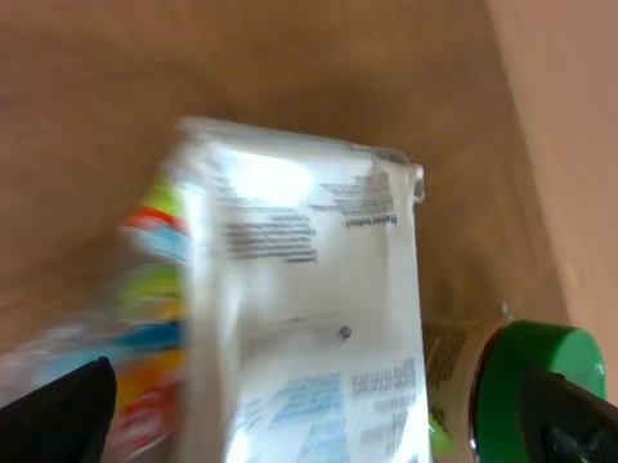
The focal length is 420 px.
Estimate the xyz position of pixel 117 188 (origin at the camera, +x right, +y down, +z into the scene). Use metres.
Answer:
(-0.062, -0.014, 0.135)

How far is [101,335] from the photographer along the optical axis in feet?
0.427

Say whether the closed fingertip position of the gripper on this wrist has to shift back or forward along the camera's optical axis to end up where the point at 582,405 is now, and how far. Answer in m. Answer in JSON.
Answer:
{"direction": "back", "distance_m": 0.023}

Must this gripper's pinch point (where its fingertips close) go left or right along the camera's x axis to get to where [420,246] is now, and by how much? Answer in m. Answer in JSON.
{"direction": "right", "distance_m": 0.061}

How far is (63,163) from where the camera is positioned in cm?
12.6

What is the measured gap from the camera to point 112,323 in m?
0.132

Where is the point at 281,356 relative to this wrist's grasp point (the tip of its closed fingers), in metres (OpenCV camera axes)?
(-0.009, 0.002, 0.026)

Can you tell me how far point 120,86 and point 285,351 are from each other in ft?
0.328

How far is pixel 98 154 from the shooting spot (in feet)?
0.433

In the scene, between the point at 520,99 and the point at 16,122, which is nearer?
the point at 16,122

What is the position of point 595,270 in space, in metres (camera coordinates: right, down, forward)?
(0.239, 0.033, 0.341)

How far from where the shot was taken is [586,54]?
30.3 centimetres

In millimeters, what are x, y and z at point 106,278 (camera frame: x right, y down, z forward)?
(-64, 15, 132)

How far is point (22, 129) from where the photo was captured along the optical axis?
120 millimetres

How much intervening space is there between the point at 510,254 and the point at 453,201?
7.9cm

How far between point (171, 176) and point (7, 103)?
1.97 inches

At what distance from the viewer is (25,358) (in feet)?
0.386

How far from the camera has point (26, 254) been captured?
119 mm

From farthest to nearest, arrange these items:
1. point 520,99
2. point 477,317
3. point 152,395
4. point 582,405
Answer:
point 520,99, point 477,317, point 152,395, point 582,405

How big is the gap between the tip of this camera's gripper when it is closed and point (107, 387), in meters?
0.047

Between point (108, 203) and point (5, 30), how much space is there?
0.055m

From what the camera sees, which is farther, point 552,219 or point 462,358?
point 552,219

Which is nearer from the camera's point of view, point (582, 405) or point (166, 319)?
point (582, 405)

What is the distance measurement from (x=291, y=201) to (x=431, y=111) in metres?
0.156

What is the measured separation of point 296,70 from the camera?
18.3 cm

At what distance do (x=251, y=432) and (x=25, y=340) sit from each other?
69mm

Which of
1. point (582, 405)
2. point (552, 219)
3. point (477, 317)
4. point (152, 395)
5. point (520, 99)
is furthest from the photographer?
point (552, 219)
